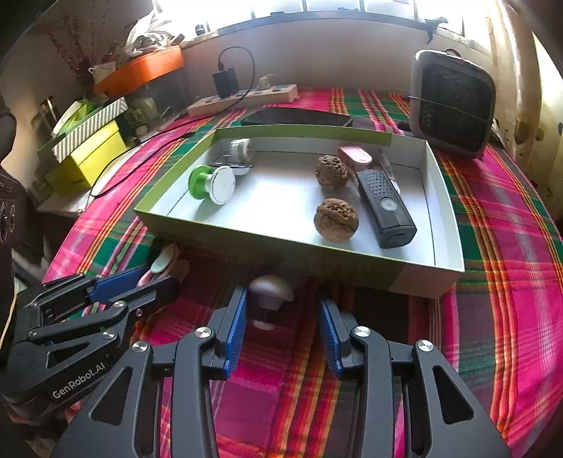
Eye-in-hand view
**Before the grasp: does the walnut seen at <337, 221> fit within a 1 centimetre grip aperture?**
No.

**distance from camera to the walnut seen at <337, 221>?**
The depth is 13.5 centimetres.

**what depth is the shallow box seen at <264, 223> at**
17.3 centimetres, roughly.

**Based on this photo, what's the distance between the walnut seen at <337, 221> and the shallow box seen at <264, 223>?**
Approximately 6.2 centimetres.

